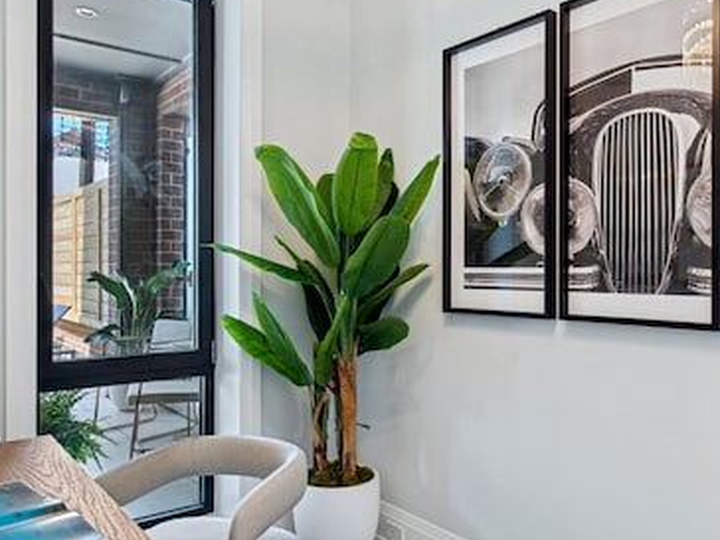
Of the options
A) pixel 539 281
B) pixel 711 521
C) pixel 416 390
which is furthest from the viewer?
pixel 416 390

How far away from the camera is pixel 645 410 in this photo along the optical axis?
178cm

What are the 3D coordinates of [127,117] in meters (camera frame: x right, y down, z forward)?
(-0.95, -0.63, 2.77)

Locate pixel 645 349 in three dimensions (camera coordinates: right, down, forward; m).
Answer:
(0.85, 0.24, 1.79)

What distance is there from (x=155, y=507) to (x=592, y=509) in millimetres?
1874

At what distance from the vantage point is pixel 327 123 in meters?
3.03

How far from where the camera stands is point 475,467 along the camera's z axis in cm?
236

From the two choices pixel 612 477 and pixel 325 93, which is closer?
pixel 612 477

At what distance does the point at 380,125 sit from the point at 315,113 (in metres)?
0.32

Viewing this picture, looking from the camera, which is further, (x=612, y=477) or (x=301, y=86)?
(x=301, y=86)

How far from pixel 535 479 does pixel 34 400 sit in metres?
1.78

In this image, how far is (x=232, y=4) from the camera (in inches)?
111

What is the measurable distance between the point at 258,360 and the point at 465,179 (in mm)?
1111

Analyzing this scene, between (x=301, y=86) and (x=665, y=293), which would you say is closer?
(x=665, y=293)

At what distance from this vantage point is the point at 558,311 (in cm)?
203

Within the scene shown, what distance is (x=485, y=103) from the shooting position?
92.2 inches

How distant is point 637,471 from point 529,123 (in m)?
1.20

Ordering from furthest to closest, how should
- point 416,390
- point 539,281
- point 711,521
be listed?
point 416,390 > point 539,281 > point 711,521

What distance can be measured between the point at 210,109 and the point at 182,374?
1.18 m

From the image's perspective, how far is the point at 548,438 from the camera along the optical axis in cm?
208

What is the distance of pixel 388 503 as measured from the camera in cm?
278

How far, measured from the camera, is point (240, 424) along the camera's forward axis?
107 inches

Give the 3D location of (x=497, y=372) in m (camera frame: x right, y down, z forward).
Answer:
(0.52, 0.38, 2.28)
